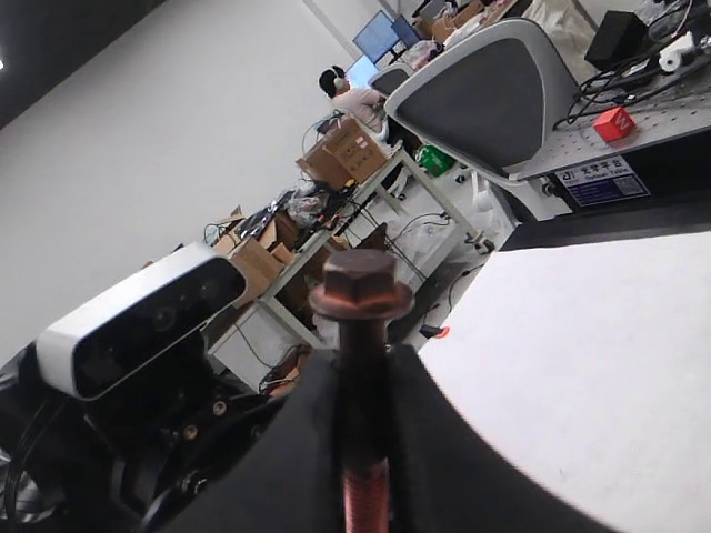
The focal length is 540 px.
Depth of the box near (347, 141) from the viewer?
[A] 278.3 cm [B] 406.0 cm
A
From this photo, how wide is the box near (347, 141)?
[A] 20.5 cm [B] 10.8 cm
A
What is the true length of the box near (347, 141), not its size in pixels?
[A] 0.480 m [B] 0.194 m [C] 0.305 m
C
